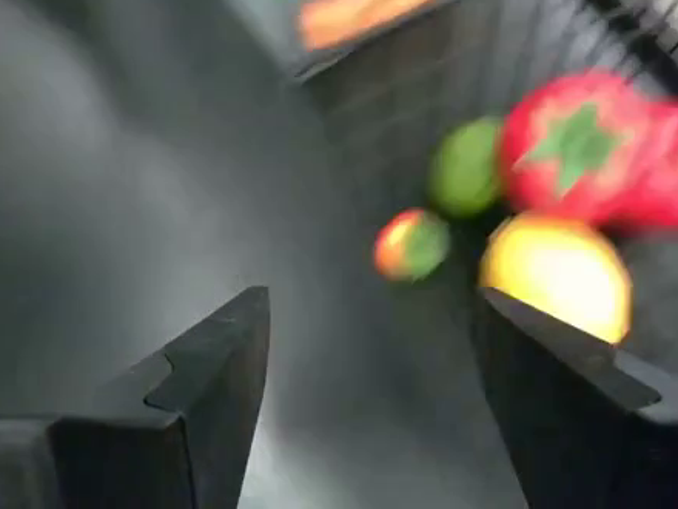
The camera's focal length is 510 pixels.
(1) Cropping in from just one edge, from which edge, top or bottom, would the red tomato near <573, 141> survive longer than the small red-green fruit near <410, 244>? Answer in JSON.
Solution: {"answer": "bottom"}
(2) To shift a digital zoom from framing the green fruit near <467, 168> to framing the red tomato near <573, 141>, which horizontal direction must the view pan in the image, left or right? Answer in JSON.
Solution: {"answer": "right"}
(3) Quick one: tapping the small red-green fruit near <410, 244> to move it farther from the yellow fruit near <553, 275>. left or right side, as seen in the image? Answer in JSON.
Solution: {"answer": "right"}
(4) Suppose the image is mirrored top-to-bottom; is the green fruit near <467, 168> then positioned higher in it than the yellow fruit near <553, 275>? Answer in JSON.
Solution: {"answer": "no"}
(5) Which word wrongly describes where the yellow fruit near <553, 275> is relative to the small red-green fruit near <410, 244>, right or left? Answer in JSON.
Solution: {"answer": "left"}
